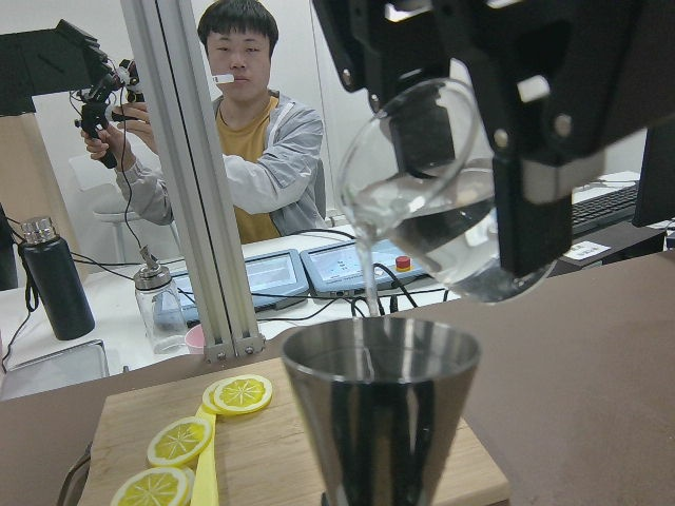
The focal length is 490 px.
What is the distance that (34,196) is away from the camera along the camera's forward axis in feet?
3.422

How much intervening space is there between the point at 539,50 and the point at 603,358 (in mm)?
477

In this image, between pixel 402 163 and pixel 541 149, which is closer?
pixel 541 149

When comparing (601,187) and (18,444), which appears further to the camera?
(601,187)

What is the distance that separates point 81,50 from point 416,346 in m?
1.084

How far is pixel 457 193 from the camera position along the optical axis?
0.158 metres

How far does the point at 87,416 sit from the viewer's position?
519mm

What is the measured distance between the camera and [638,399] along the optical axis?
1.462 feet

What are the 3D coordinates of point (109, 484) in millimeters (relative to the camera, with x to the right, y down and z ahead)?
(-189, 189, 404)

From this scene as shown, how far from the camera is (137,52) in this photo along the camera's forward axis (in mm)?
453

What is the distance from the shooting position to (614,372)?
1.587ft

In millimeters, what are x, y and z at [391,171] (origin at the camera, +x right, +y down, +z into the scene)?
(19, -30, 172)

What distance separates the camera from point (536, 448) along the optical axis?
408mm

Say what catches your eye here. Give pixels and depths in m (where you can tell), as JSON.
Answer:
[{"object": "clear glass cup", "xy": [422, 190]}, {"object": "person", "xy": [248, 158]}, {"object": "jigger", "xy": [380, 412], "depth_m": 0.114}]

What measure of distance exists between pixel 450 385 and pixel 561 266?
0.776m

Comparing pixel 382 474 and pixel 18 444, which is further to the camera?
pixel 18 444

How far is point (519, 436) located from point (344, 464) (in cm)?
35.3

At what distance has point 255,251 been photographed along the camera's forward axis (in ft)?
3.939
